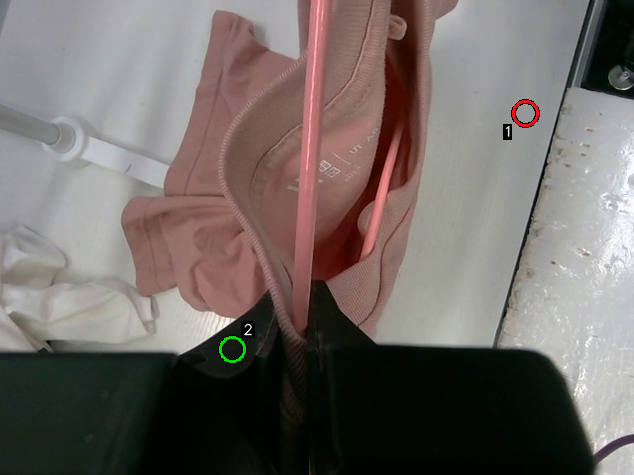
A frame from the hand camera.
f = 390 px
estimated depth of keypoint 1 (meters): 0.436
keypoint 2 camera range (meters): 0.082
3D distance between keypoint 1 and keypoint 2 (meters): 0.470
